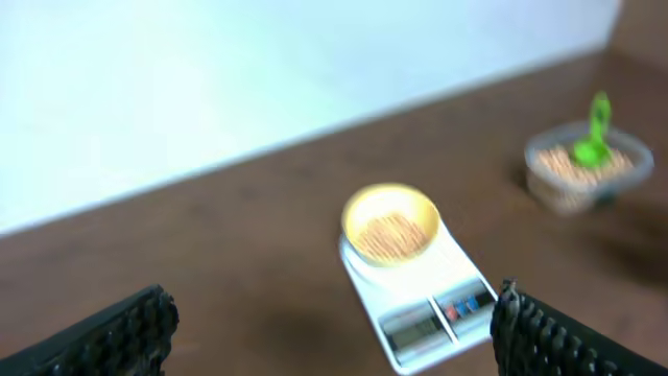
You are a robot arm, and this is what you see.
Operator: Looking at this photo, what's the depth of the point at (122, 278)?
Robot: 526 mm
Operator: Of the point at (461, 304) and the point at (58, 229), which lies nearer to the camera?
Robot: the point at (461, 304)
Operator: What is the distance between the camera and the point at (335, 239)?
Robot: 535 mm
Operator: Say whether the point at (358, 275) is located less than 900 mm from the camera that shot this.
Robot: yes
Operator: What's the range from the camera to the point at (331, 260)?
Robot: 507 mm
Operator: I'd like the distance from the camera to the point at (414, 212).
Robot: 465 mm
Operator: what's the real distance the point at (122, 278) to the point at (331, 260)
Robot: 329 mm
